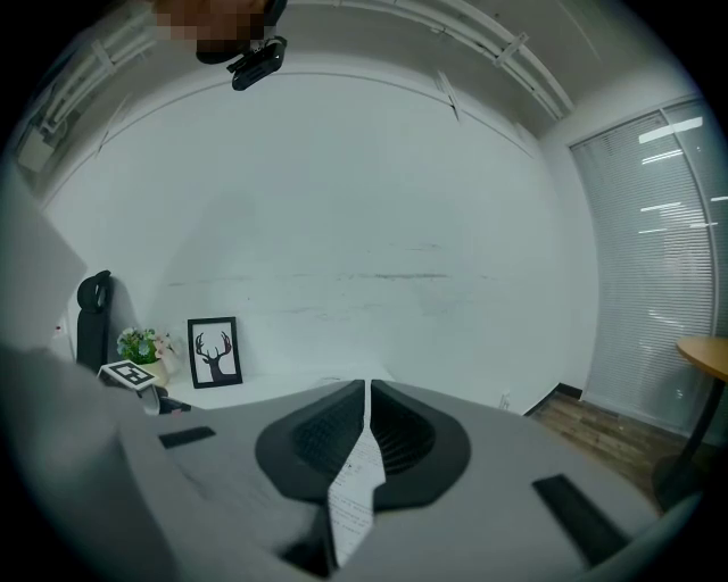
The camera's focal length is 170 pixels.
Question: Which lies at the greater depth: the point at (358, 136) or the point at (493, 230)?
Answer: The point at (493, 230) is deeper.

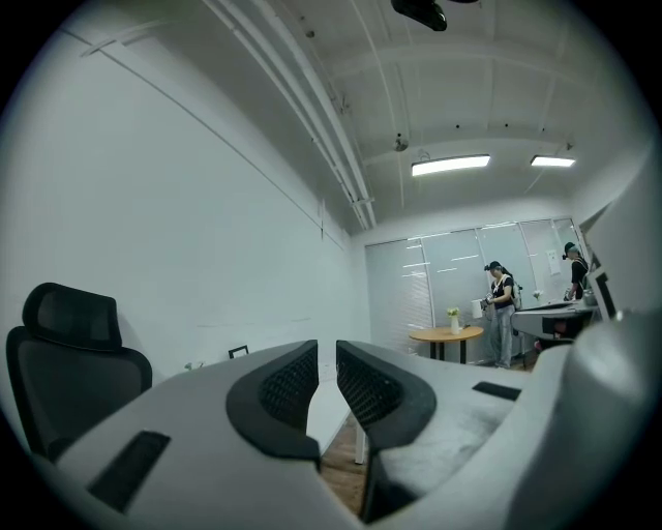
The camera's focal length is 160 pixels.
Question: Which lies at the greater depth: the point at (375, 306) or the point at (443, 345)?
Answer: The point at (375, 306) is deeper.

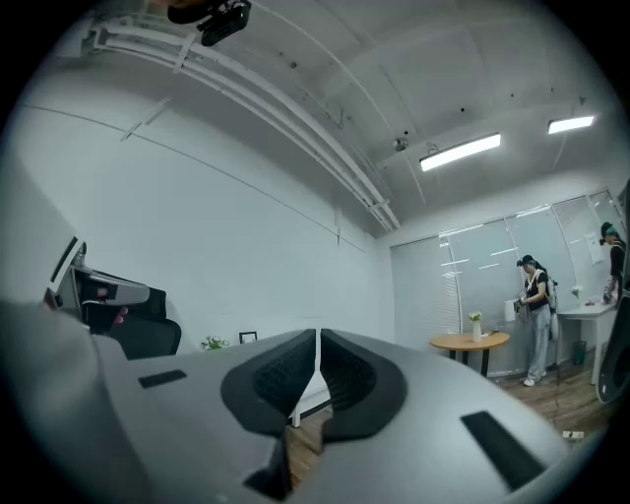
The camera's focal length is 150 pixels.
Question: Which lies at the greater depth: the point at (390, 296) or the point at (243, 237)?
Answer: The point at (390, 296) is deeper.

